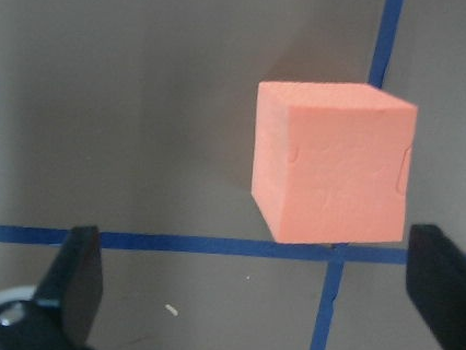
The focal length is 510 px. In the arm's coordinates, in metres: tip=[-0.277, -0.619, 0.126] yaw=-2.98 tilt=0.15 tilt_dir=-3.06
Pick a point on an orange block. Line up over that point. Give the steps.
Orange block: at (331, 161)
Spot straight below the gripper: (208, 137)
Gap right in the picture ~ 0.049 m
Gap up in the picture ~ 0.002 m
Picture right, in the arm's axes = (cos(yaw), sin(yaw)) = (cos(-2.98), sin(-2.98)) = (-0.987, -0.161)
Picture up, in the arm's axes = (-sin(yaw), cos(yaw)) = (0.161, -0.987)
Move = gap right * picture right + gap up * picture up = 0.049 * (-0.987, -0.161) + 0.002 * (0.161, -0.987) = (-0.048, -0.010) m
New position = tip + move = (-0.277, -0.619) + (-0.048, -0.010) = (-0.325, -0.629) m
Length of the move = sqrt((-0.048)**2 + (-0.010)**2) = 0.049 m
Already lined up (within 0.02 m)? 0.049 >= 0.02, so no
